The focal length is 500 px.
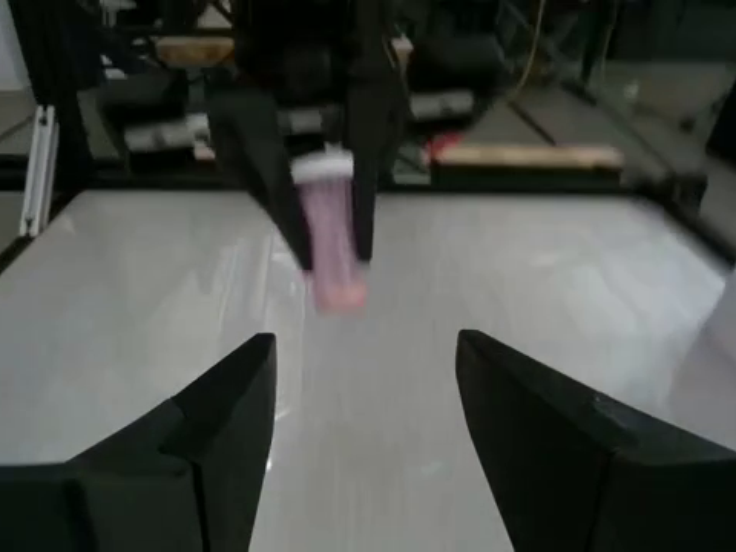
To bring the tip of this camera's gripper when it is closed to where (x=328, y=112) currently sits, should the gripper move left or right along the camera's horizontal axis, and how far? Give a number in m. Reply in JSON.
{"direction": "left", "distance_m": 0.021}

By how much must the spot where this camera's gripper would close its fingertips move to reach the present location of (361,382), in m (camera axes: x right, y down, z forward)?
(-0.008, 0.059, 0.254)

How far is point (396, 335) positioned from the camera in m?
0.408

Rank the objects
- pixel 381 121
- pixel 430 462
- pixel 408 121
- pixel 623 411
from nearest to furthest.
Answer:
pixel 623 411 < pixel 381 121 < pixel 408 121 < pixel 430 462

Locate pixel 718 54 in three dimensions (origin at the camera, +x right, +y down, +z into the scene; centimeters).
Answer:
(271.9, -172.6, 408.5)

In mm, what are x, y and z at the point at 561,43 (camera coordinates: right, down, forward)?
(1433, -1727, 3816)

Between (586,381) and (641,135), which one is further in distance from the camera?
(641,135)

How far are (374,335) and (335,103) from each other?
214 mm

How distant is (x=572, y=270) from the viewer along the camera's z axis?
505 mm

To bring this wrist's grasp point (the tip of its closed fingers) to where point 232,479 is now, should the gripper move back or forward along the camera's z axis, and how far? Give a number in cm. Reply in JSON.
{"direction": "back", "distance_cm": 3.8}

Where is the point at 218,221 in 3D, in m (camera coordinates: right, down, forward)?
(-0.167, -0.061, 0.548)

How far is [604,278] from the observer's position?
49.8 centimetres

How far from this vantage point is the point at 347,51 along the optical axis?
22.8 centimetres

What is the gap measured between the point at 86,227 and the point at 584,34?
4.181m

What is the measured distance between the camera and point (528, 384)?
0.269ft

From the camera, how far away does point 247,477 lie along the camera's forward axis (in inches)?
3.13

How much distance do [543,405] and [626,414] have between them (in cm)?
1.1

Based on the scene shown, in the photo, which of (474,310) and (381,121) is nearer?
(381,121)

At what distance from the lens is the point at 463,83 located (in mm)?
244

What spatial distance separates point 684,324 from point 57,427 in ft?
1.614

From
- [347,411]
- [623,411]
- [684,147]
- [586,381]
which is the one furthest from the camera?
[684,147]

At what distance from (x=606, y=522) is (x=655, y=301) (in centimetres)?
46.8

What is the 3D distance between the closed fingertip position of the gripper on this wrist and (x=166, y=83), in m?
0.173

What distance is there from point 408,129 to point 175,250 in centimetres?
32.1

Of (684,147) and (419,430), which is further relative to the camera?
(684,147)

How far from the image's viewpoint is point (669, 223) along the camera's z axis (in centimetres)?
60.3

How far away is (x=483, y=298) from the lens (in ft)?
1.505
